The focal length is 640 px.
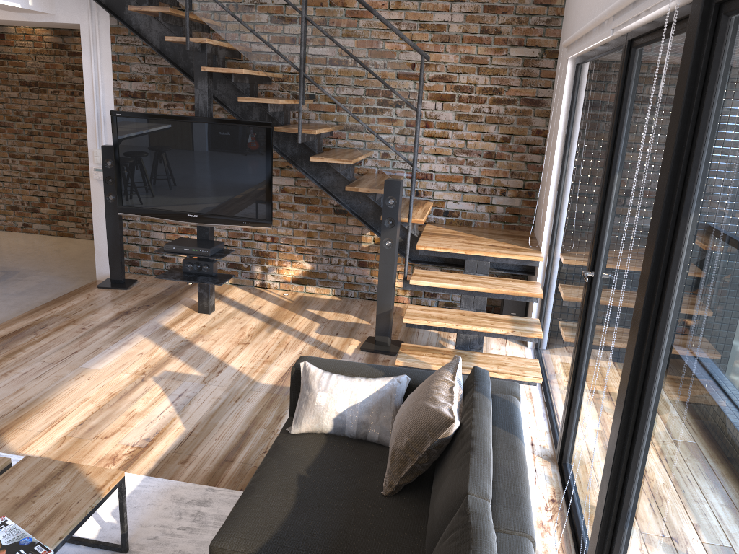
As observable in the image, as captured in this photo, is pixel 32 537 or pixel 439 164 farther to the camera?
pixel 439 164

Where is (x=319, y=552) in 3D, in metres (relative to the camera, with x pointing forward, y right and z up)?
(2.01, -0.16, -0.83)

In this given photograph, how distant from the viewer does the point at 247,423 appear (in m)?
3.46

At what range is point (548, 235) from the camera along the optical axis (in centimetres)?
453

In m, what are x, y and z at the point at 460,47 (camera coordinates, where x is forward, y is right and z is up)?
(4.94, 0.71, 1.85)

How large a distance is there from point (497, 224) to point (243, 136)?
2.16 m

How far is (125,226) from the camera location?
5851 millimetres

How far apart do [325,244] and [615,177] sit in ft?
10.3

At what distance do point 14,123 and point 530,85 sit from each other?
6.15m

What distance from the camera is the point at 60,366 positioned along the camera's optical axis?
13.1 feet

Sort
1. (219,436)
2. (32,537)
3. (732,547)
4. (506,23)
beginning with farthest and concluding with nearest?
1. (506,23)
2. (219,436)
3. (32,537)
4. (732,547)

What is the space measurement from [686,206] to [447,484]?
3.57 ft

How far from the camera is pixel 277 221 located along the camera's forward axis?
5.59 metres

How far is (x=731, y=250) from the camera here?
1470mm

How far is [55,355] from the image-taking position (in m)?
4.13

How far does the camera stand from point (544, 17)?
4.79 meters

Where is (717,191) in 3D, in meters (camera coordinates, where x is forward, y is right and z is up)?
(1.59, 0.87, 0.24)

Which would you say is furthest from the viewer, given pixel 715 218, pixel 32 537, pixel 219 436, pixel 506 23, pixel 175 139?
pixel 506 23

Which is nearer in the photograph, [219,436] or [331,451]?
[331,451]

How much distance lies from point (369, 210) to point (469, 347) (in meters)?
1.40

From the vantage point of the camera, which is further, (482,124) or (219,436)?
(482,124)

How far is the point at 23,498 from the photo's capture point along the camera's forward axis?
2.17m

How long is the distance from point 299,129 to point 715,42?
3.01 metres
